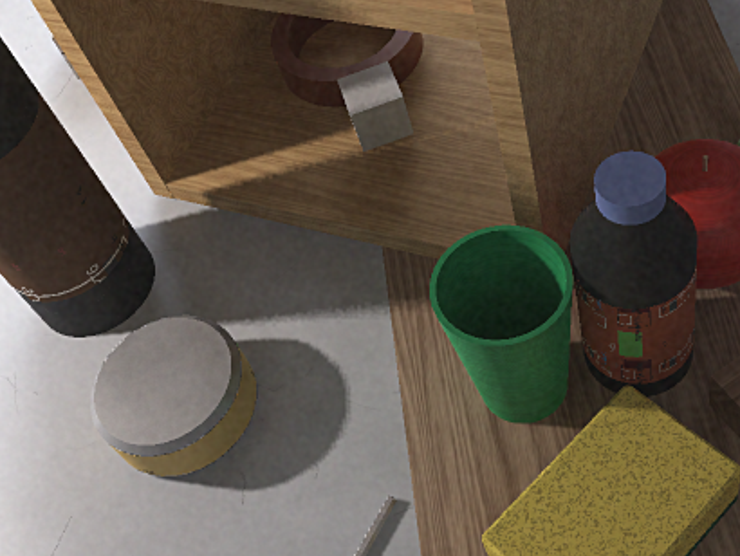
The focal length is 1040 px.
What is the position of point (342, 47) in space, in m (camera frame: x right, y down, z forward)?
(-0.019, -0.158, 0.709)

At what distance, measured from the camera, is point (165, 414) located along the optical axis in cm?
55.3

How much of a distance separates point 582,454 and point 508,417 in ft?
0.194

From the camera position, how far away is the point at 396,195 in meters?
0.624

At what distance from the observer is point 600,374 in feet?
1.741

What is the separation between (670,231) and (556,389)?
112mm

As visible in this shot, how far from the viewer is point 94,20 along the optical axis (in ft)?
1.912

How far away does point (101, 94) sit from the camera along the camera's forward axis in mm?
611

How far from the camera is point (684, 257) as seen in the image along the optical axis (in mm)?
449

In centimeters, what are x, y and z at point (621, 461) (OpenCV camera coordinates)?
(11.7, 8.5, 47.7)

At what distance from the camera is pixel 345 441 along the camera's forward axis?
1.832 ft

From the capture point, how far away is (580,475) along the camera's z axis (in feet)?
1.568

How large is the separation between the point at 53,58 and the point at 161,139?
194 millimetres

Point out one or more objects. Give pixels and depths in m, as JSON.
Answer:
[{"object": "cup", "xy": [506, 304], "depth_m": 0.530}]
